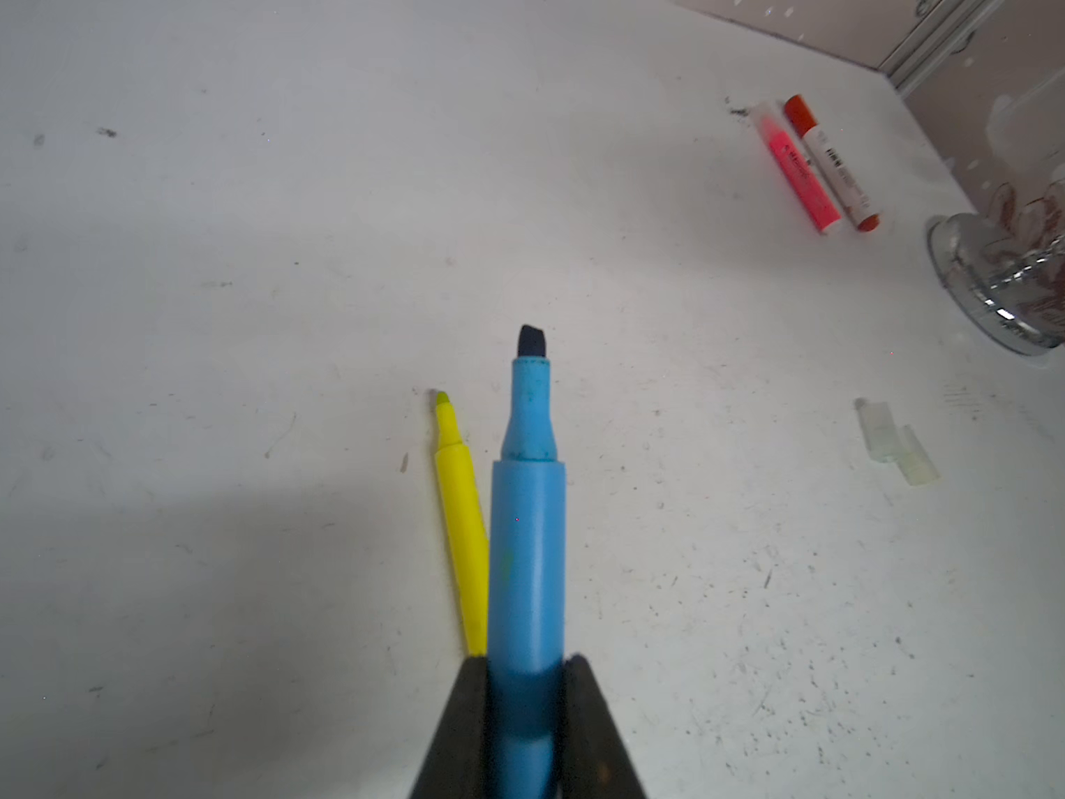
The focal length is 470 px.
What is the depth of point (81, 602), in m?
0.147
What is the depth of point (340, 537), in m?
0.179
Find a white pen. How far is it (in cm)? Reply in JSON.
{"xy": [837, 169], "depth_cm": 42.5}
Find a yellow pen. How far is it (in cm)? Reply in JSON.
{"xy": [463, 535], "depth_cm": 18.4}
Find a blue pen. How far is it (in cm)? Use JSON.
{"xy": [526, 553], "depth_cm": 8.6}
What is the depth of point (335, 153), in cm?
25.0
